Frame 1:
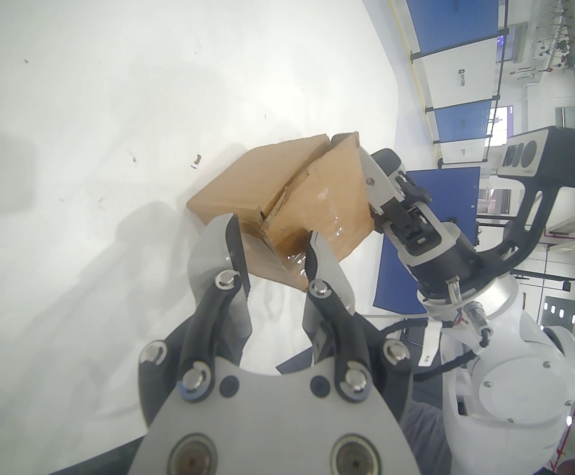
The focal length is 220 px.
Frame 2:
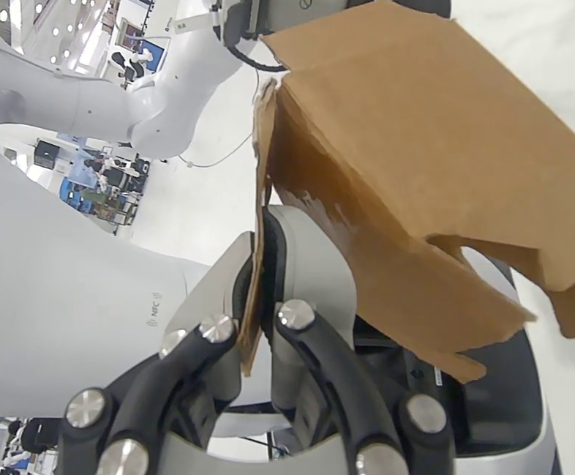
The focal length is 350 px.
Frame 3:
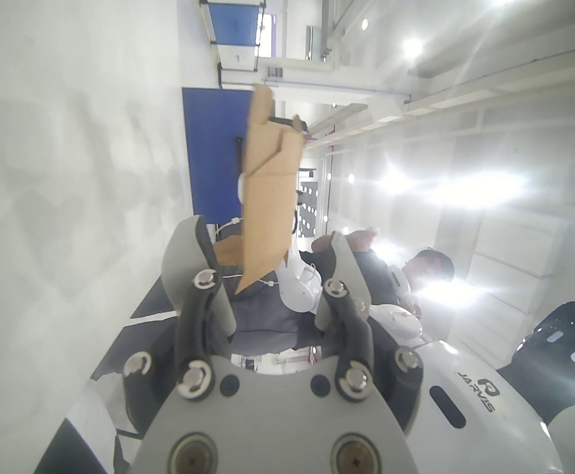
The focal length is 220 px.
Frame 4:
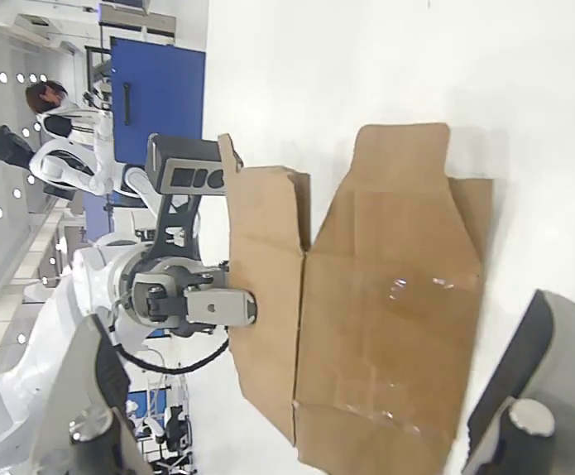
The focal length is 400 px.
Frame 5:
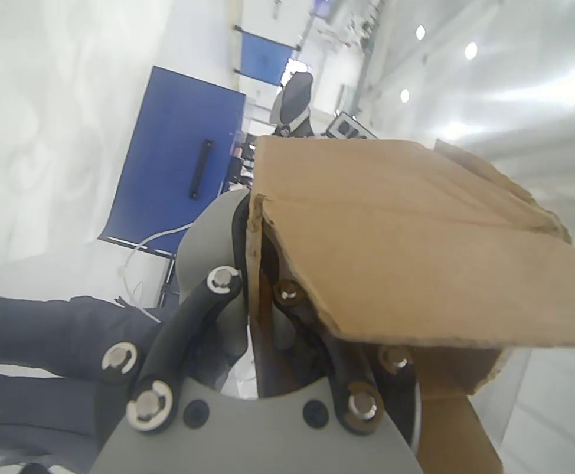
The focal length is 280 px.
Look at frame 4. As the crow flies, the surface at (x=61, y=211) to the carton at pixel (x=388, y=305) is 6.475m.
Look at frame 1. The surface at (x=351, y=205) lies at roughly 0.148m from the camera.
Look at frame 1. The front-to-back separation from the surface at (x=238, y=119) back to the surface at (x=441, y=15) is 2.039m.
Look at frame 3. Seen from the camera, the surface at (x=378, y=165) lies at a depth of 6.090m.
